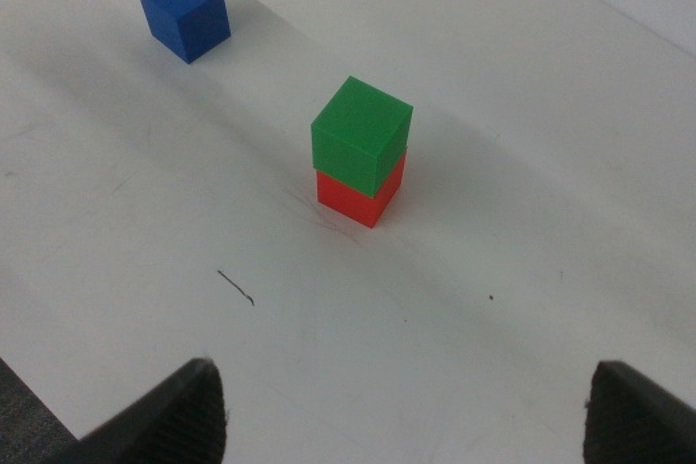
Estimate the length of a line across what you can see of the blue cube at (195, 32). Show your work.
Actual span ≈ 6.6 cm
Endpoints: (152, 32), (230, 32)
Apparent span = 230 − 152 = 78 px
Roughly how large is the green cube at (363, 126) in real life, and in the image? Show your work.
Actual span ≈ 6.7 cm
Endpoints: (337, 178), (381, 91)
Apparent span = √((381 − 337)² + (178 − 91)²) = 97 px
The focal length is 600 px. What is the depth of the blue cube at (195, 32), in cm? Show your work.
Depth = focal length × actual span ÷ apparent span = 600 × 6.6 ÷ 78 = 50.8 cm
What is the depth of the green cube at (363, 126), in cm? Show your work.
Depth = focal length × actual span ÷ apparent span = 600 × 6.7 ÷ 97 = 41.4 cm
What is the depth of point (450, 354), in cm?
42.8
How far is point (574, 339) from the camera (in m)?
0.441
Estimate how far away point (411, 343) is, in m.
0.429
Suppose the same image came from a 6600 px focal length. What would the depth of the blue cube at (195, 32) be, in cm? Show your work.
Depth = focal length × actual span ÷ apparent span = 6600 × 6.6 ÷ 78 = 558.5 cm
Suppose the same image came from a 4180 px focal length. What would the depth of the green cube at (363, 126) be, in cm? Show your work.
Depth = focal length × actual span ÷ apparent span = 4180 × 6.7 ÷ 97 = 288.7 cm
